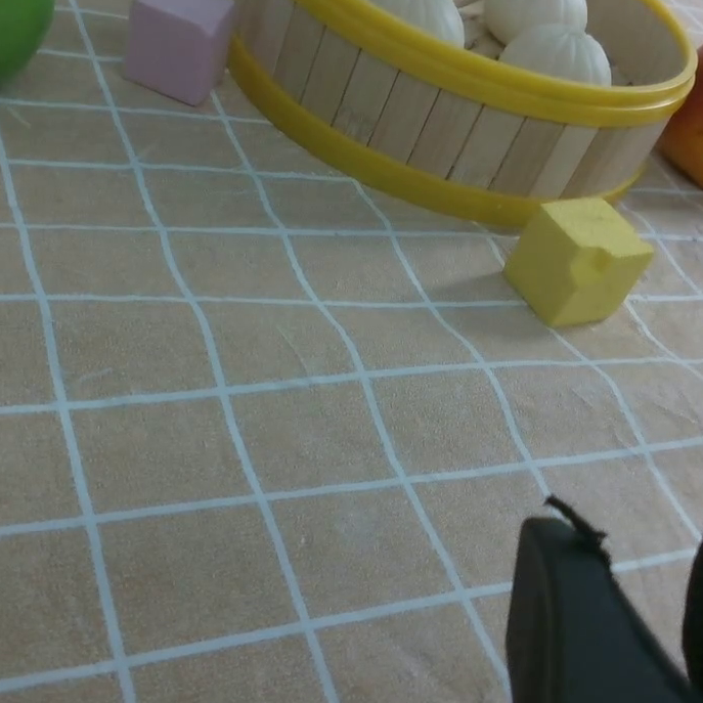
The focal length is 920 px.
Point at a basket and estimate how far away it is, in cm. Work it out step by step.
Location: (482, 139)
Edge pixels: (250, 100), (683, 100)
Span in pixels = 683 - 250 = 433 px
Actual span ≈ 18.2 cm
Depth = focal length · actual span / span in pixels = 920 · 18.2 / 433 = 38.7 cm
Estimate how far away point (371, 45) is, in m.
0.354
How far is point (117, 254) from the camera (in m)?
0.309
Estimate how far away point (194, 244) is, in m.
0.325
